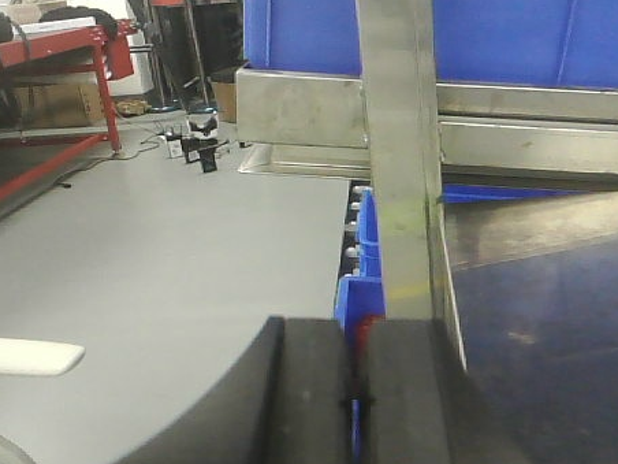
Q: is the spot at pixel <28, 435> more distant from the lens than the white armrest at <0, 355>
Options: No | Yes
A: Yes
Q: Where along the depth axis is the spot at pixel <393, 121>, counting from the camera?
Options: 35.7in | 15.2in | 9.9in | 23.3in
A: 23.3in
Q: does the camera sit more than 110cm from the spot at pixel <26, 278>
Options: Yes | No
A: Yes
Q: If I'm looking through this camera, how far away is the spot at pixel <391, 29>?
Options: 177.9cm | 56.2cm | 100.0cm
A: 56.2cm
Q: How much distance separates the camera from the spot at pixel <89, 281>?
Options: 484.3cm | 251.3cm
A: 251.3cm
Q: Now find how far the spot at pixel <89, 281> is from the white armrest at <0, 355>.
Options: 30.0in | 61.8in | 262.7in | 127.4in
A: 61.8in
